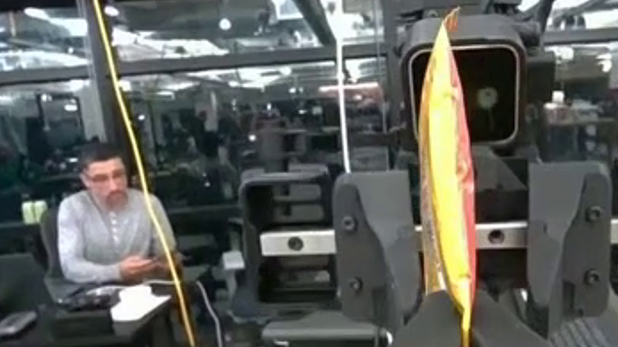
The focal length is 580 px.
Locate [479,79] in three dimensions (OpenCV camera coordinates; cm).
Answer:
(7.1, -3.9, 23.6)

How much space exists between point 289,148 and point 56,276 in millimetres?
1628

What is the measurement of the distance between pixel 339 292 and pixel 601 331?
982 millimetres

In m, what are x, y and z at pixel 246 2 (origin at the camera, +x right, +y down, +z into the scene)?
(-0.340, -0.980, 3.509)

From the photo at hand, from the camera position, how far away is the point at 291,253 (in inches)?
9.74

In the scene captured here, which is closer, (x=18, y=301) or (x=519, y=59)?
(x=519, y=59)

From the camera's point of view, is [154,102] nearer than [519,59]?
No

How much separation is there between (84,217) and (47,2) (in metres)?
1.485

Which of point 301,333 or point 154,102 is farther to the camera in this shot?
point 154,102

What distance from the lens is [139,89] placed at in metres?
3.605

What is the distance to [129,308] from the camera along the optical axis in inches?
75.90

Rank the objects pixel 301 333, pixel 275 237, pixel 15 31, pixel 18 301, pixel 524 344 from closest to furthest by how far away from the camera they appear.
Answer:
pixel 524 344
pixel 275 237
pixel 301 333
pixel 18 301
pixel 15 31

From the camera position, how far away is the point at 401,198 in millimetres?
214

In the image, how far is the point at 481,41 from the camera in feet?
0.749

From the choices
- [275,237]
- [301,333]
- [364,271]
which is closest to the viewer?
[364,271]

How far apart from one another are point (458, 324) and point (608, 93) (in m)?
3.660

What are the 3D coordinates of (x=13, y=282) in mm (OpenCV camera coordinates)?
(-950, 360, 2035)

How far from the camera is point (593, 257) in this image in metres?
0.197

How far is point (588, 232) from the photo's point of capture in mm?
199

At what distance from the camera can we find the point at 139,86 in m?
3.604

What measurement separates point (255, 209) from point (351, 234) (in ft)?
0.173

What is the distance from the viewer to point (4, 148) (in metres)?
3.536

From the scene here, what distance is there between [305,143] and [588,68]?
9.145ft
